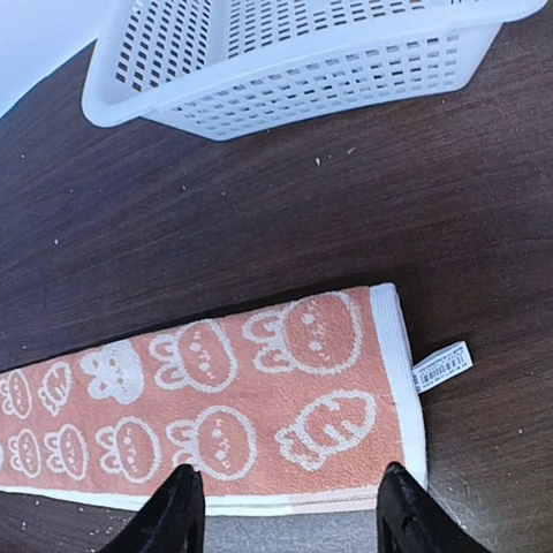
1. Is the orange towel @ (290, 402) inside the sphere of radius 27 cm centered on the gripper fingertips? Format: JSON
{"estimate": true}
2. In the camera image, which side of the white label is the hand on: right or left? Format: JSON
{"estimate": "left"}
